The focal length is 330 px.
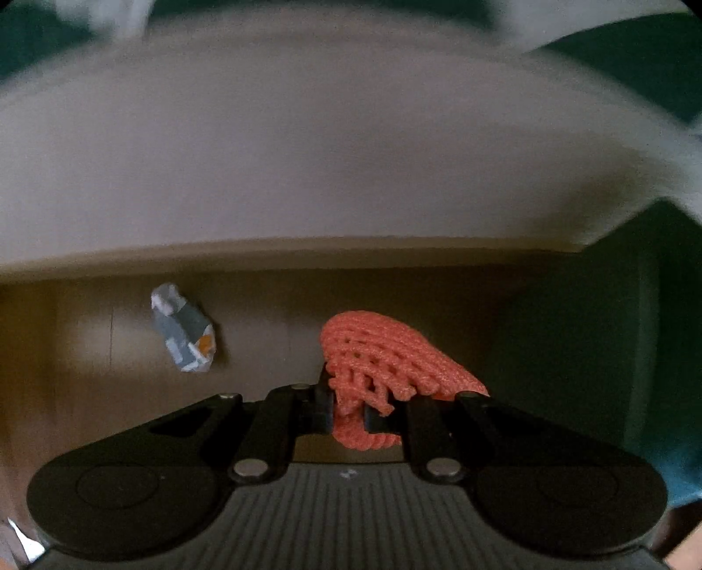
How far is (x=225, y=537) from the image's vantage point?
1.53 inches

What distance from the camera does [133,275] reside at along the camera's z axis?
15.61 inches

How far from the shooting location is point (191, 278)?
0.404 meters

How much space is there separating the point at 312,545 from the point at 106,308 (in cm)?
49.4

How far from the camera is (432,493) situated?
5.1 cm

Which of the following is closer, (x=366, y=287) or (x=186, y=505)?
(x=186, y=505)

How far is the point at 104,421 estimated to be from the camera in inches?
13.99

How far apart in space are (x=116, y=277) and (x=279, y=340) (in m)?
0.268

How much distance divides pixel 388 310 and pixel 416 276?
0.058 m

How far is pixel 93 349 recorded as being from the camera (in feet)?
1.222

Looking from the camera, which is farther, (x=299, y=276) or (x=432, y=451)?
(x=299, y=276)

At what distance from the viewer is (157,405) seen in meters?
0.367

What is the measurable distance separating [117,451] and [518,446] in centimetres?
9.0

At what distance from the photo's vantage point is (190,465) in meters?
0.054

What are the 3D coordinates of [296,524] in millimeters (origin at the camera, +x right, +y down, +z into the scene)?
(-9, 40, 44)

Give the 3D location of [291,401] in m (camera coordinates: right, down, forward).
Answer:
(-0.016, 0.033, 0.090)

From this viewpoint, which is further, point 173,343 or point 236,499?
point 173,343

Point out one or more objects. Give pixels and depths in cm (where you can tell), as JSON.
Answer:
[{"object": "orange foam net", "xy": [386, 364]}, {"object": "wrapper", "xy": [187, 336], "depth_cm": 35.9}, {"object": "pale wall", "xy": [307, 154]}]
